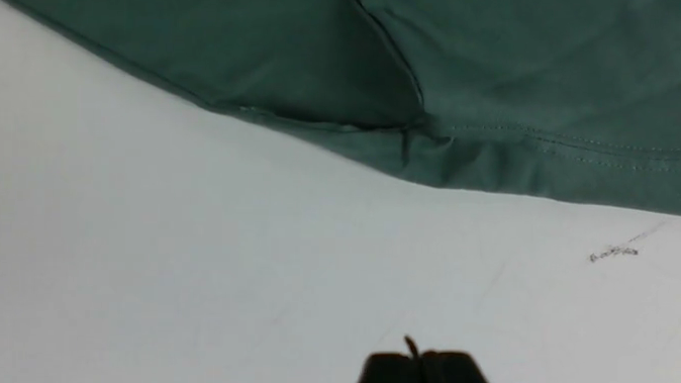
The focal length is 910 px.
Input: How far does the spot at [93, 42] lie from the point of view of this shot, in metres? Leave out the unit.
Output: 0.373
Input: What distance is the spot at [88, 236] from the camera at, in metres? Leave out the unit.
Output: 0.364
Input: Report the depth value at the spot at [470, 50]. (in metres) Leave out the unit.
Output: 0.334
